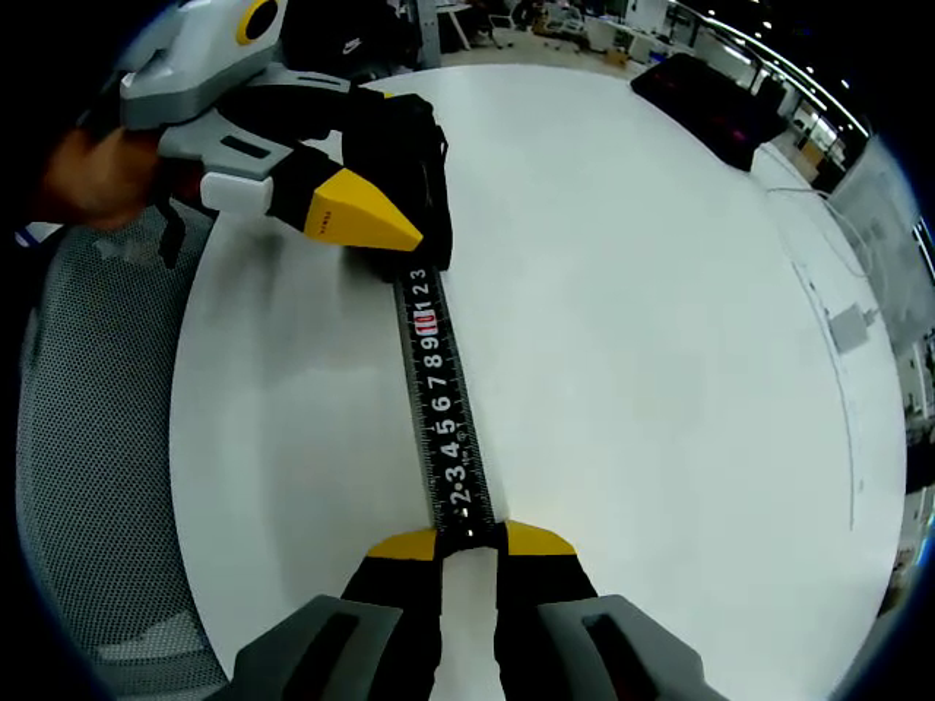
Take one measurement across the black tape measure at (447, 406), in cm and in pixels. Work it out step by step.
Actual span ≈ 2.3 cm
Endpoints: (412, 414), (468, 402)
Span in pixels = √((468 - 412)² + (414 - 402)²) = 57 px
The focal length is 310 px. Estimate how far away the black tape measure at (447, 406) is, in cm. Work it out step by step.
Depth = focal length × actual span / span in pixels = 310 × 2.3 / 57 = 12.5 cm
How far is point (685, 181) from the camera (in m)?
0.196
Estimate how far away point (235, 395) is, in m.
0.149
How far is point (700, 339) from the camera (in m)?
0.150
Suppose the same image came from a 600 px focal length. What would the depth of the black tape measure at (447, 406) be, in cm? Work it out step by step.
Depth = focal length × actual span / span in pixels = 600 × 2.3 / 57 = 24.2 cm
